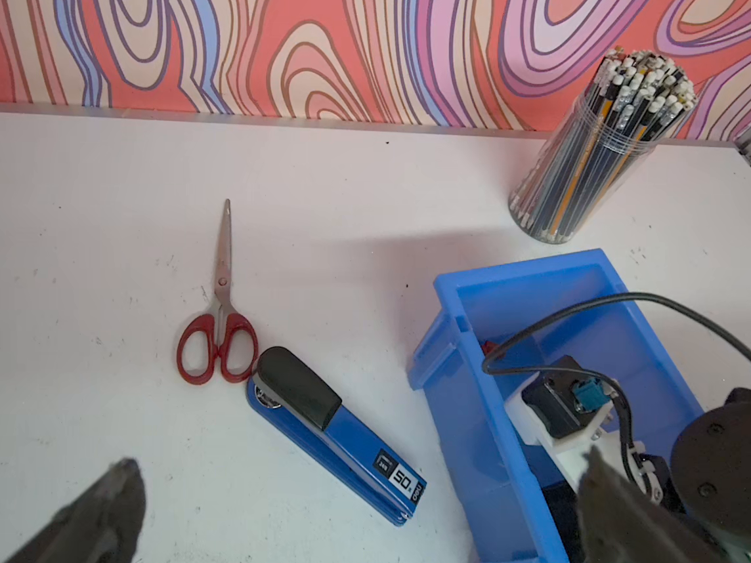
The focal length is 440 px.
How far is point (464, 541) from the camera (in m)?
0.324
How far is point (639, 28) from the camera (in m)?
0.551
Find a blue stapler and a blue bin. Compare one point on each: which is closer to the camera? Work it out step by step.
Blue stapler: at (293, 398), depth ≈ 30.0 cm
Blue bin: at (494, 300), depth ≈ 35.3 cm
Comparison: 30.0 < 35.3
Answer: blue stapler
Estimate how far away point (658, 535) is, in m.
0.071
